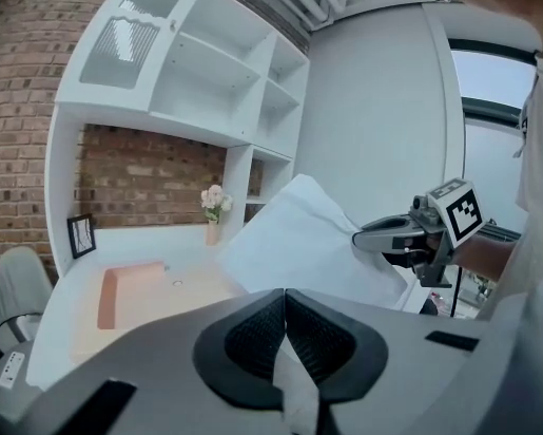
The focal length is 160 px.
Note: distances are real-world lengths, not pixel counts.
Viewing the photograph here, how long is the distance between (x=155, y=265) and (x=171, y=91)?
2.417 ft

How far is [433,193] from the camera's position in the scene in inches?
6.61

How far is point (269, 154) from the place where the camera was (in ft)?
2.472

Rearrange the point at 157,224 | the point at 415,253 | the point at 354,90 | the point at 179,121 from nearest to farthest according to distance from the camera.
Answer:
the point at 415,253, the point at 179,121, the point at 157,224, the point at 354,90

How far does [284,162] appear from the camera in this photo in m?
0.883

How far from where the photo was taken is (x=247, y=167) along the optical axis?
0.683m

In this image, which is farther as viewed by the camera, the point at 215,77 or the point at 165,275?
the point at 215,77

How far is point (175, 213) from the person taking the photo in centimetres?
79.8

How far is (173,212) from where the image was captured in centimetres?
78.8

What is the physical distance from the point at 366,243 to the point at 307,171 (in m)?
1.041

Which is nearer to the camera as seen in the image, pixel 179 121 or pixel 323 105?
pixel 179 121

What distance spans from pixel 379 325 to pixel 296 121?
963 mm

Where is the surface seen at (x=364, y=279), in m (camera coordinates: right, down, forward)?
(0.151, 0.104, 0.230)

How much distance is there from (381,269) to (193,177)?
0.897 metres

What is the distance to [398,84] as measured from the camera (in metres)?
0.623

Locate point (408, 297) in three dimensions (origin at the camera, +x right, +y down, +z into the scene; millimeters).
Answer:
(759, 463, 665)

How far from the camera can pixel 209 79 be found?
626 millimetres

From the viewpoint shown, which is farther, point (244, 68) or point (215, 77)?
point (215, 77)

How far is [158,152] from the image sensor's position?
662 mm

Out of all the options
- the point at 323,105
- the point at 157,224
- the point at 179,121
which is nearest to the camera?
the point at 179,121

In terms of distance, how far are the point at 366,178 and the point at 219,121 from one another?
2.966 feet

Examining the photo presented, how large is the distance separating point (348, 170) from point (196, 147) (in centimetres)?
91.9

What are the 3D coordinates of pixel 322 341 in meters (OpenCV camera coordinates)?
(0.025, 0.064, 0.068)
